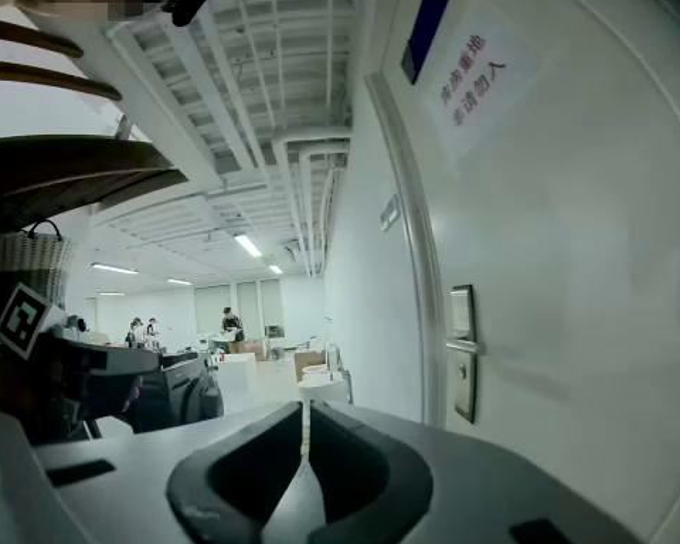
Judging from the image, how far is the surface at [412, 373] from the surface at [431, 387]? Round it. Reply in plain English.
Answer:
Approximately 16 centimetres.
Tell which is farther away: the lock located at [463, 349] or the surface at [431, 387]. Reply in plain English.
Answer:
Probably the surface at [431, 387].
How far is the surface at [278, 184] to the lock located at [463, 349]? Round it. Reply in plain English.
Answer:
The distance is about 224 centimetres.
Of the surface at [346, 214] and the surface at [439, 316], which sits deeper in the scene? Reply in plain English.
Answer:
That's the surface at [346, 214].
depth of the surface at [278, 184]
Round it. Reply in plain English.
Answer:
215 centimetres from the camera.
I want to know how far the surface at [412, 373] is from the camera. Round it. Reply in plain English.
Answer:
75 centimetres, roughly.
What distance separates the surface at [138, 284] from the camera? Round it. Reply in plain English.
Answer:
320 centimetres from the camera.
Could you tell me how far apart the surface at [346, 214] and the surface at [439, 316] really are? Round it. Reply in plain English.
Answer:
Roughly 146 centimetres in a straight line.
